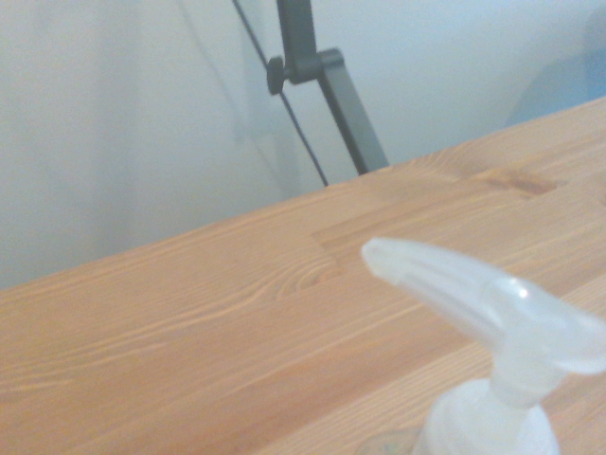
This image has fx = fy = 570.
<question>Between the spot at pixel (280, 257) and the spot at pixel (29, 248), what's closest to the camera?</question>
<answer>the spot at pixel (280, 257)</answer>
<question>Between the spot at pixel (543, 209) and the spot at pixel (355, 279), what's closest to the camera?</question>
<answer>the spot at pixel (355, 279)</answer>
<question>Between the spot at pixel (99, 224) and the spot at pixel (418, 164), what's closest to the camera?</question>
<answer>the spot at pixel (418, 164)</answer>
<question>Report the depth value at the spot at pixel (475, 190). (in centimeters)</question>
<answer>Approximately 45.1 cm.</answer>
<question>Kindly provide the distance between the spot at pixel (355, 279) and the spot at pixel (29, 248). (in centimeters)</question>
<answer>They're about 35.7 cm apart.</answer>
